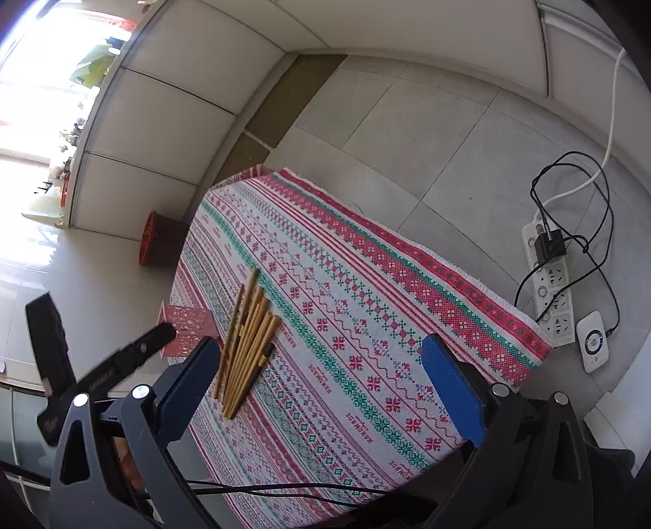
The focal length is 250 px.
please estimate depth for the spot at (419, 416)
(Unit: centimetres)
18.5 centimetres
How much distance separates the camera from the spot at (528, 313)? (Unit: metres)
0.318 metres
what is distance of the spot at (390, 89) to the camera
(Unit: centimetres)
56.7 centimetres
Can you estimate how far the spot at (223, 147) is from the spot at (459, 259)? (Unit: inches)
45.6 inches
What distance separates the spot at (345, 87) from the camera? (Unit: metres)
0.686 metres
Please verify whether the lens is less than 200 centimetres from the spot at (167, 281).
Yes
